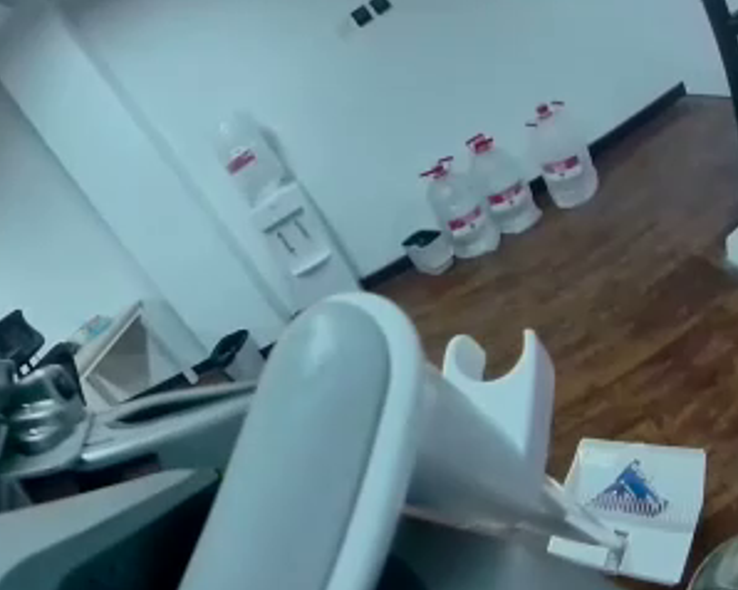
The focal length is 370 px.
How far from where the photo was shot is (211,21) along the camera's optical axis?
158.3 centimetres

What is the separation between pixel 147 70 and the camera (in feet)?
5.233

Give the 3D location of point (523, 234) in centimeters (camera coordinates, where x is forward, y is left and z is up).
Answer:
(204.7, -82.2, 30.7)

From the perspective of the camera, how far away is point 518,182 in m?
2.026

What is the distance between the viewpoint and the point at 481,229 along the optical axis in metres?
2.063

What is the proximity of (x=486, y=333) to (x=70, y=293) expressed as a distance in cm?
257.0

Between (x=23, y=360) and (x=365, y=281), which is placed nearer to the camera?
(x=23, y=360)

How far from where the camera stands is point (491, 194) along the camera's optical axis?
2030mm

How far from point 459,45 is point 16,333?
7.957ft

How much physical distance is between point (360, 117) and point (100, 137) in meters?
1.464

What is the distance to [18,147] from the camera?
1.546 meters

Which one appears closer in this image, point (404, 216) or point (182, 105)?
point (182, 105)

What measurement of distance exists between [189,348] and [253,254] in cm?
89.0

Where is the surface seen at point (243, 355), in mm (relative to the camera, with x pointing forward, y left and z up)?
(2058, 701, -359)

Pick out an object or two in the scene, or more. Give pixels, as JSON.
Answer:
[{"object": "dustpan", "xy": [486, 447]}]

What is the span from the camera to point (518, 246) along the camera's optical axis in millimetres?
1987

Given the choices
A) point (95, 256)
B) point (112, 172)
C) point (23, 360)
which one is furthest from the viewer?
point (95, 256)

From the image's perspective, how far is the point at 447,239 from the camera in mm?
2149
